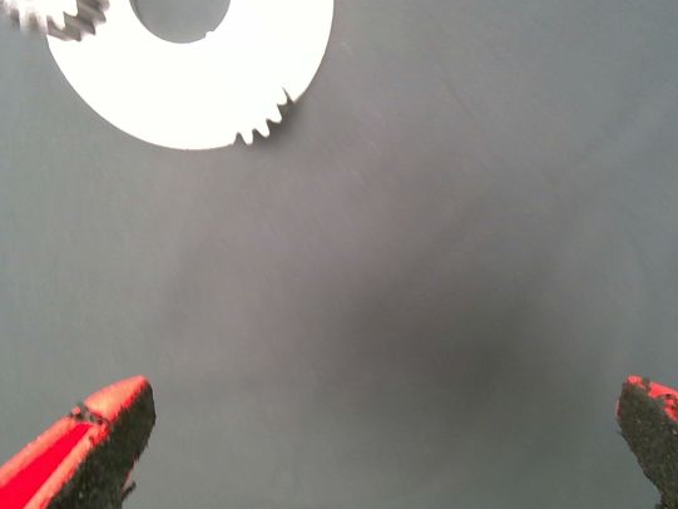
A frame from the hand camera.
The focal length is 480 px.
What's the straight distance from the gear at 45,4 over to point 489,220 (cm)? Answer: 23.3 cm
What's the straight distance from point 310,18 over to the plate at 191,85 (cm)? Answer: 6.7 cm
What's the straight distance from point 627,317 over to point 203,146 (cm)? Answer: 24.6 cm
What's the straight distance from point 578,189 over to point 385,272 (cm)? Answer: 11.1 cm
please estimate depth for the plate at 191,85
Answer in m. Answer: 0.238 m
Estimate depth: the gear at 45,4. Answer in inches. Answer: 8.6 in
